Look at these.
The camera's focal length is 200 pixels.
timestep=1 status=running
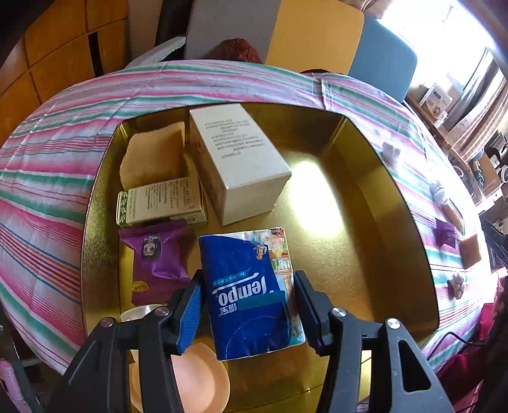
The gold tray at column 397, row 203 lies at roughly 160 mm from the camera.
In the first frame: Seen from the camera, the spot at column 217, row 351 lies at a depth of 89 mm.
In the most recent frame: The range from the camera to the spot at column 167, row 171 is 143 mm.
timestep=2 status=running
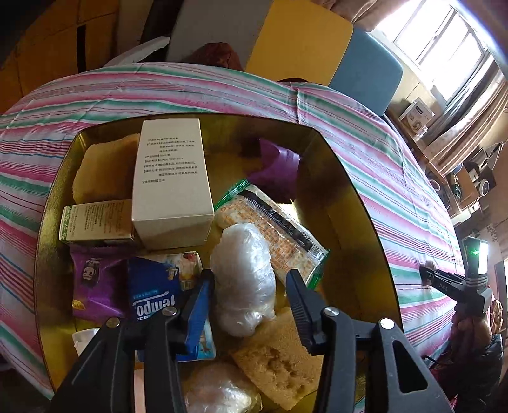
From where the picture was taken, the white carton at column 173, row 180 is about 113 mm away.
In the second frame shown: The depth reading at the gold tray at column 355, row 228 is 179 mm.
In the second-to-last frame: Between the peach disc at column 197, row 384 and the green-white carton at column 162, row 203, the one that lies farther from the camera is the green-white carton.
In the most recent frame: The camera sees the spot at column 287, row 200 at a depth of 208 mm.
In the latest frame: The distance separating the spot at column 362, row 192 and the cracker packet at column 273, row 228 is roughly 215 mm.
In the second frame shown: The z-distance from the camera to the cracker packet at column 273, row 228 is 151 mm.
